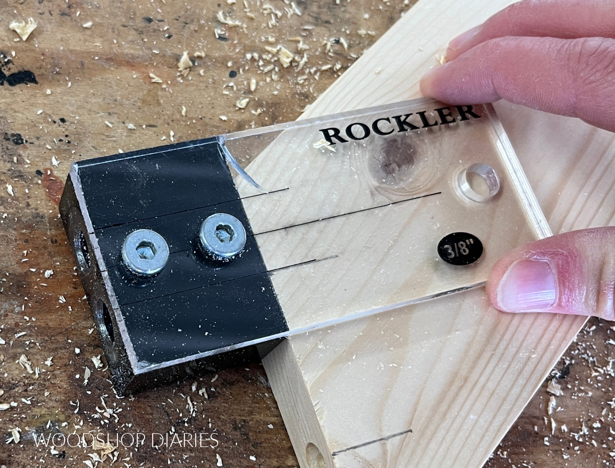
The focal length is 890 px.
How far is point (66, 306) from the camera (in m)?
0.25
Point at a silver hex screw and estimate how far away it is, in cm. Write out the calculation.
Position in the image: (144, 252)
Edges: (125, 239), (163, 265)
Size in pixels = sqrt((163 - 125)**2 + (265 - 239)**2) = 46 px
Actual size ~ 1.2 cm
Depth = focal length * actual size / size in pixels = 890 * 1.2 / 46 = 23.2 cm
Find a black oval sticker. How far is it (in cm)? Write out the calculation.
Position in the image: (460, 248)
Edges: (437, 248), (482, 248)
Size in pixels = 482 - 437 = 45 px
Actual size ~ 1.2 cm
Depth = focal length * actual size / size in pixels = 890 * 1.2 / 45 = 23.7 cm
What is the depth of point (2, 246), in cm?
25.5
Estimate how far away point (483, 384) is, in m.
0.24
